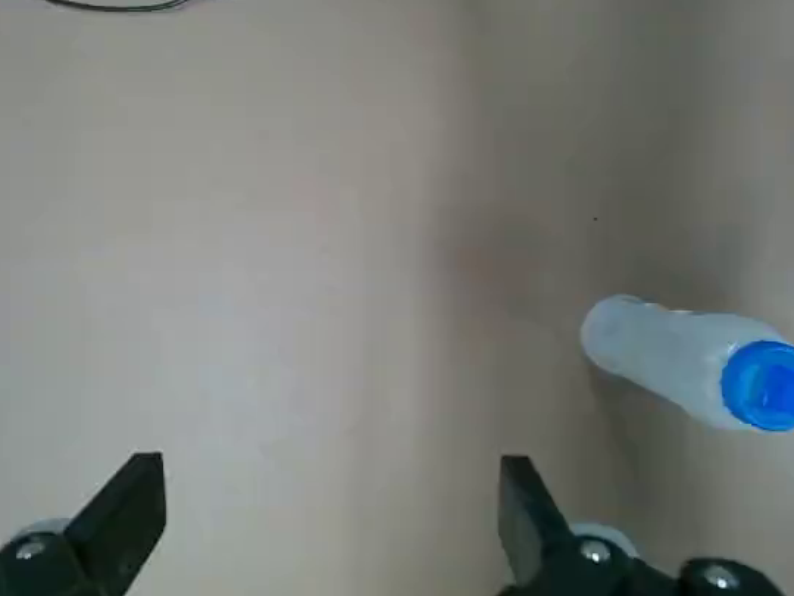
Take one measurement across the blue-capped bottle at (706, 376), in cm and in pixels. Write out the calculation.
True size ~ 8.3 cm
Endpoints: (699, 419), (717, 314)
Size in pixels = sqrt((717 - 699)**2 + (419 - 314)**2) = 107 px
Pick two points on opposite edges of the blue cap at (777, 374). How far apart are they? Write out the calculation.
True size ~ 6.0 cm
Endpoints: (777, 342), (777, 430)
Size in pixels = 430 - 342 = 88 px
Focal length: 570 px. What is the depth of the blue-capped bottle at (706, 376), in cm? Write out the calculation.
Distance = focal length * true size / size in pixels = 570 * 8.3 / 107 = 44.2 cm
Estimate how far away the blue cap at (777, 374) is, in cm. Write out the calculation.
Distance = focal length * true size / size in pixels = 570 * 6.0 / 88 = 38.9 cm
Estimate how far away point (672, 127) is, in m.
0.624
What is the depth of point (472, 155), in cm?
62.3
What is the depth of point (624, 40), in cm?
61.8
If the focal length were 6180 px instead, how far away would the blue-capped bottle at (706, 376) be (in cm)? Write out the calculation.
Distance = focal length * true size / size in pixels = 6180 * 8.3 / 107 = 479.4 cm
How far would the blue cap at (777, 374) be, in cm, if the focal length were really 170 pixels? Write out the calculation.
Distance = focal length * true size / size in pixels = 170 * 6.0 / 88 = 11.6 cm
